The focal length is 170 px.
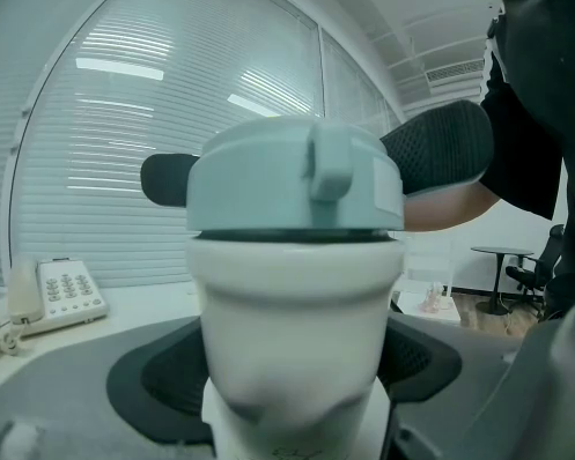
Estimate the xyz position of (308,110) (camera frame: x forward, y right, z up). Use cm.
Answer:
(73.9, 9.9, 57.4)

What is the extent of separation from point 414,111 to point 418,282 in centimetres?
247.4

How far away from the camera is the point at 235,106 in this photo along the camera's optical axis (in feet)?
1.703

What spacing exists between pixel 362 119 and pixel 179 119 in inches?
48.21

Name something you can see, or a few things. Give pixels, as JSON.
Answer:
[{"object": "white travel cup", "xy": [297, 332]}, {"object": "lid", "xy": [297, 177]}]

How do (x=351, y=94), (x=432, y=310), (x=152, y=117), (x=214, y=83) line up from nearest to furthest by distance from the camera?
(x=152, y=117) → (x=214, y=83) → (x=432, y=310) → (x=351, y=94)

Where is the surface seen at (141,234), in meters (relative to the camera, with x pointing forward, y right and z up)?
(0.378, -0.379, -0.009)

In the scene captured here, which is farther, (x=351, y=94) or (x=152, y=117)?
(x=351, y=94)

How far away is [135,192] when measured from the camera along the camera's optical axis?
363 mm

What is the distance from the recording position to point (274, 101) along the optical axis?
2.027 ft

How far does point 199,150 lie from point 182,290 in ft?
1.295

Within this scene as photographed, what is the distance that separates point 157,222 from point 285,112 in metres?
0.630

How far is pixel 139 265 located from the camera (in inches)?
14.68

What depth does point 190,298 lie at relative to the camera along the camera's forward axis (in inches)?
13.59

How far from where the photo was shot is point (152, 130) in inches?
14.60

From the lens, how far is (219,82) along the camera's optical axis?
47.3 centimetres

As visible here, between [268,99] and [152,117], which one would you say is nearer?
[152,117]

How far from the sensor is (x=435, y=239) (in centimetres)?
120.0
